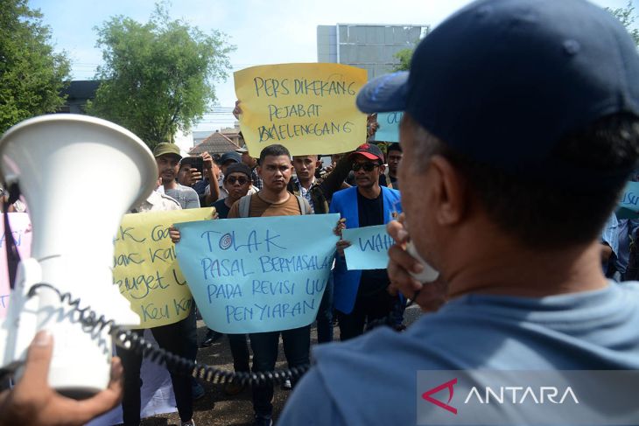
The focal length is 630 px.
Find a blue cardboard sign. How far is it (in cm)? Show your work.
Location: (258, 270)
Edges: (185, 275), (332, 263)
Size in pixels = √((332 − 185)² + (275 − 263)²) = 147 px
Actual size ≈ 75.8 cm
Distance = focal length × actual size ÷ size in pixels = 630 × 75.8 ÷ 147 = 324.9 cm
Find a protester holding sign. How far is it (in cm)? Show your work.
Location: (223, 208)
Edges: (228, 156), (230, 394)
Size in pixels = √((230 − 228)² + (394 − 156)²) = 238 px
Actual size ≈ 156.4 cm
Distance = focal length × actual size ÷ size in pixels = 630 × 156.4 ÷ 238 = 414.0 cm
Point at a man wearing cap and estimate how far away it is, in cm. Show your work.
Location: (361, 213)
Edges: (355, 336), (369, 143)
Size in pixels = √((369 − 355)² + (336 − 143)²) = 194 px
Actual size ≈ 109.1 cm
Distance = focal length × actual size ÷ size in pixels = 630 × 109.1 ÷ 194 = 354.3 cm
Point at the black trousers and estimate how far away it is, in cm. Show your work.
Location: (270, 357)
Edges: (253, 408), (294, 328)
Size in pixels = √((294 − 253)² + (408 − 328)²) = 90 px
Actual size ≈ 47.5 cm
Distance = focal length × actual size ÷ size in pixels = 630 × 47.5 ÷ 90 = 332.5 cm
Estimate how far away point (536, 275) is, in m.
1.416
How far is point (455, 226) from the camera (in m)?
1.451
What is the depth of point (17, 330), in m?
1.590
